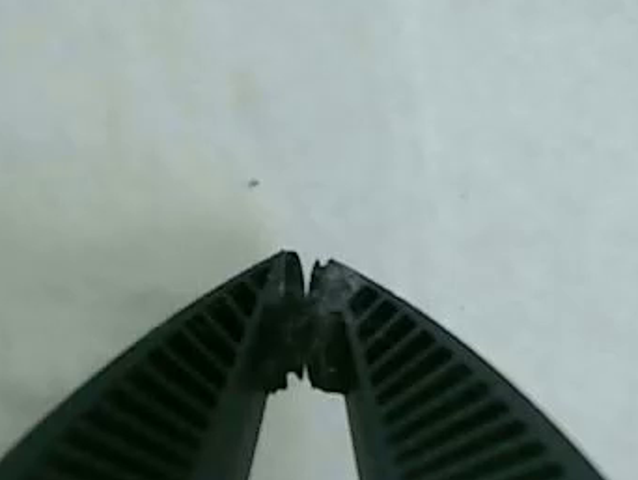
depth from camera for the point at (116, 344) 133 millimeters.
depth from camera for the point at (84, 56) 129 millimeters.
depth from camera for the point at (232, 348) 112 millimeters.
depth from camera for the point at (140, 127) 131 millimeters.
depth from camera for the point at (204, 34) 132 millimeters.
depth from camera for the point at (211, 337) 113 millimeters.
